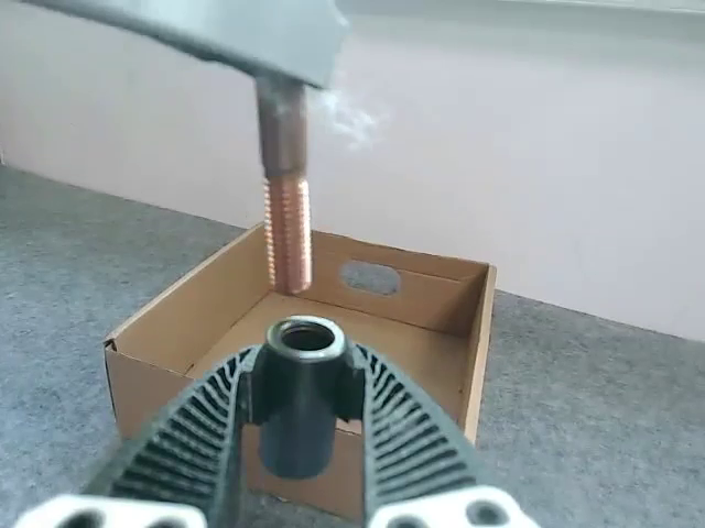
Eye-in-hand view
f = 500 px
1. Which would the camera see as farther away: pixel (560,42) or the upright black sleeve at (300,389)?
Pixel (560,42)
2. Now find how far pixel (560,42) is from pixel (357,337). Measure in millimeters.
263 mm
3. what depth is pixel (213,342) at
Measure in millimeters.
338 mm
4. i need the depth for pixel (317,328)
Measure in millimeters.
121 mm
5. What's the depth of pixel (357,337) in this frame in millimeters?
370 mm
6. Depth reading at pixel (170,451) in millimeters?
86 mm
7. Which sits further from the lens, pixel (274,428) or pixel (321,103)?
Pixel (321,103)
